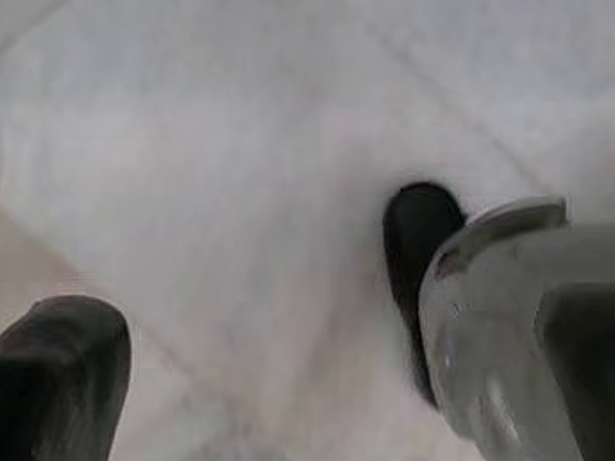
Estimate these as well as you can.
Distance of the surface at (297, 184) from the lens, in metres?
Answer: It's roughly 0.616 m from the lens.
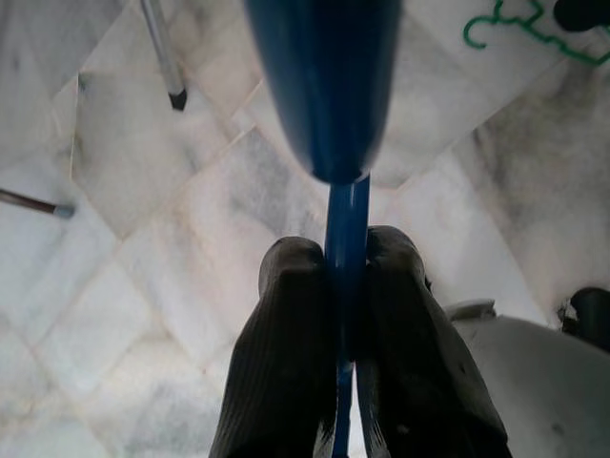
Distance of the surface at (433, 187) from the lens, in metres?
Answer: It's roughly 0.620 m from the lens.
